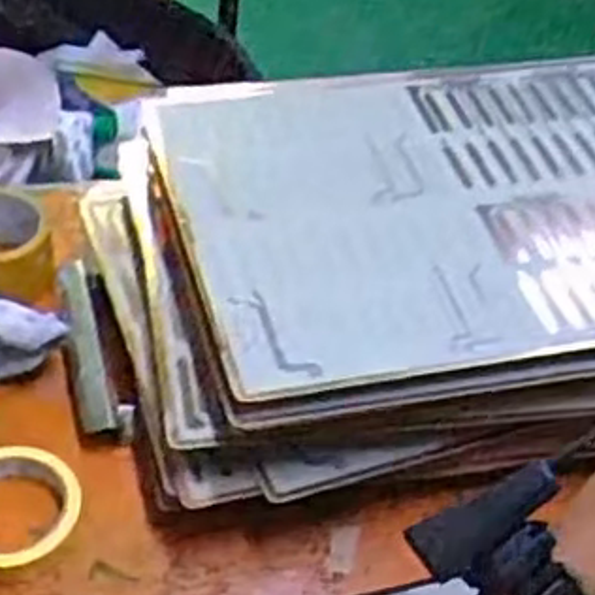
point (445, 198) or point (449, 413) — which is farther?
point (445, 198)

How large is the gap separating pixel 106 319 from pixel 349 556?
271mm

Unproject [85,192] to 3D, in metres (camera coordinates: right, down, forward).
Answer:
(-0.178, -0.087, 0.971)

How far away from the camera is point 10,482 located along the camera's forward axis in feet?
2.60

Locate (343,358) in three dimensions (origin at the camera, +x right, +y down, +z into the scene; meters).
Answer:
(0.030, 0.040, 0.741)

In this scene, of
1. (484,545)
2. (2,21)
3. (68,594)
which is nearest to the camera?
(484,545)

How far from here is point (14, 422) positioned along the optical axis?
2.752 ft

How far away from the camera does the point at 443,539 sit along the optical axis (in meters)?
0.52

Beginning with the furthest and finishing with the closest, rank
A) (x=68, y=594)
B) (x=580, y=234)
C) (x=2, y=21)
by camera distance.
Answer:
(x=2, y=21), (x=580, y=234), (x=68, y=594)

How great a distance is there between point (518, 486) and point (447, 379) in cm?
23.3

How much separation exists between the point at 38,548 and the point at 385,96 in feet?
1.45

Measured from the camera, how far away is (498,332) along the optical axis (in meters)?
0.76

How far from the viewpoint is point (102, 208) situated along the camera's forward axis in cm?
94.4

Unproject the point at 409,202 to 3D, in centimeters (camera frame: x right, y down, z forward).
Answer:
(8.3, -7.0, 86.1)

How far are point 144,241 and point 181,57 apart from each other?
55.8 centimetres

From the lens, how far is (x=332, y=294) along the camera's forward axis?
2.581 feet

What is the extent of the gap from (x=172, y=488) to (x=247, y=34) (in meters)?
1.47

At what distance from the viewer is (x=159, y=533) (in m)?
0.78

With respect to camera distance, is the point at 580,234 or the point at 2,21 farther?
the point at 2,21

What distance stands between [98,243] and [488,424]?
35.0cm

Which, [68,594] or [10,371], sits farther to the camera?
[10,371]

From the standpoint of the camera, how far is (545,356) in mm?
758

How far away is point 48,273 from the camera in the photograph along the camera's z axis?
0.92m
